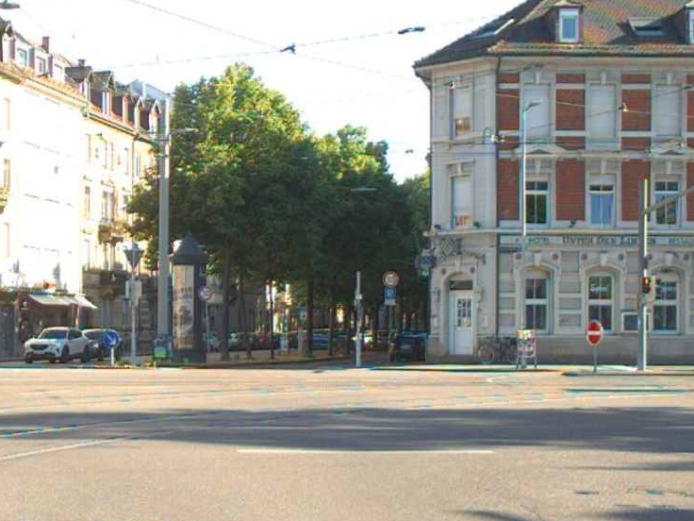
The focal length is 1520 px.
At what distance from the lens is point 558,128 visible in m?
59.4

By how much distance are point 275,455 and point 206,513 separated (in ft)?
16.2

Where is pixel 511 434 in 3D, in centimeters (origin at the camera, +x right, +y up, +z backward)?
(205, -209, -1946)

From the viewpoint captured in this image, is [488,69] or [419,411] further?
[488,69]

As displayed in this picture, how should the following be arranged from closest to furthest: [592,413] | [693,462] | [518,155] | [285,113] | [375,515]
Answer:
1. [375,515]
2. [693,462]
3. [592,413]
4. [518,155]
5. [285,113]

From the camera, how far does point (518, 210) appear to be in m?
59.1

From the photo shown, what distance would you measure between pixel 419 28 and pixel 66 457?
1001 centimetres

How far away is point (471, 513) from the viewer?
1192cm

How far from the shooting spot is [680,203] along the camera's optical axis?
6009cm

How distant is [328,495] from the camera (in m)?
12.9

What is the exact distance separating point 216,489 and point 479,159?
47.2 m

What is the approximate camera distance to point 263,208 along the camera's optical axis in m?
68.6

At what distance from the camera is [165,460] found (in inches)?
602

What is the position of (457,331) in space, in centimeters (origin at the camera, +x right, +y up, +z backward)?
(428, -268, -6027)

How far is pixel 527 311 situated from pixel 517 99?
7.73m

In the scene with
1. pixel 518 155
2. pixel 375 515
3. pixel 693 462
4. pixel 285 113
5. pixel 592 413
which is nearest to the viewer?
pixel 375 515

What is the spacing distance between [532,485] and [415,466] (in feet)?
5.61

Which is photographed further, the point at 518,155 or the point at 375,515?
the point at 518,155

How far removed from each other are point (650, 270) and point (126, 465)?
1845 inches

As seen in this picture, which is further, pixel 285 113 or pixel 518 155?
pixel 285 113

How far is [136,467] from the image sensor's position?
14.5m

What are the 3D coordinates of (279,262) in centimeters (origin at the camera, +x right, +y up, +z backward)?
(-353, -14, -7988)

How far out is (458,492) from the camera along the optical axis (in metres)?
13.3
